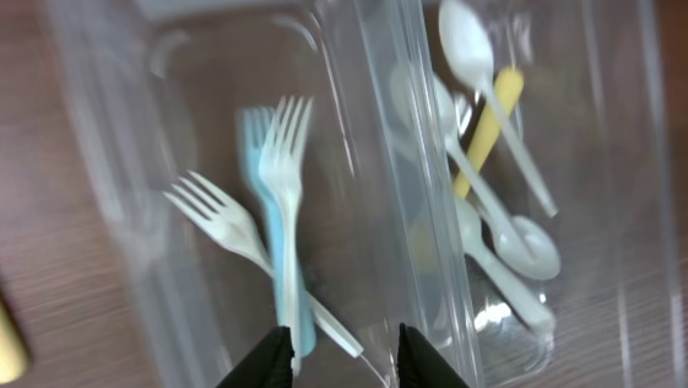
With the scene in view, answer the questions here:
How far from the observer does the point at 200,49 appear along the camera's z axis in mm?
247

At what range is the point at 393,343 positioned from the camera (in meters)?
0.288

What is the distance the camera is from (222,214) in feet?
0.835

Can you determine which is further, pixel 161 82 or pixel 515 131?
pixel 515 131

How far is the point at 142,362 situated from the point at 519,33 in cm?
34.8

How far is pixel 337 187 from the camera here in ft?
0.891

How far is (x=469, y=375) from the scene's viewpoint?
30.4cm

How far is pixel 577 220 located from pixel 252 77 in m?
0.274

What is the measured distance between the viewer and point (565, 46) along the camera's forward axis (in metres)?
0.309

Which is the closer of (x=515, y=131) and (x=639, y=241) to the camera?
(x=515, y=131)

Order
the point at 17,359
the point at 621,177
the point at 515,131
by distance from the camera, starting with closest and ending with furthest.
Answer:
the point at 17,359
the point at 515,131
the point at 621,177

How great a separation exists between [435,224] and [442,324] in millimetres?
78

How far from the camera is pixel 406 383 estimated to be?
0.269ft

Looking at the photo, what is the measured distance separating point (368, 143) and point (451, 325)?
0.498ft

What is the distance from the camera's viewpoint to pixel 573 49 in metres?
0.311

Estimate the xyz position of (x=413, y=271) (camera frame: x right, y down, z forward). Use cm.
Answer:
(5.1, 5.7, 28.9)

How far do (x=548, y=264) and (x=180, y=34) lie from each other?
0.296 meters

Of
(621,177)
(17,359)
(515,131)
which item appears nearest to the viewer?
(17,359)

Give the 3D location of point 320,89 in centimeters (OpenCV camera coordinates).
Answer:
(-1.5, -6.9, 26.5)

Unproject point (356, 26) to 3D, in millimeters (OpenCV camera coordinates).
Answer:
(8, -111, 267)

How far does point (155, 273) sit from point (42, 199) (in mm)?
76

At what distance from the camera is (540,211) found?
0.311 metres
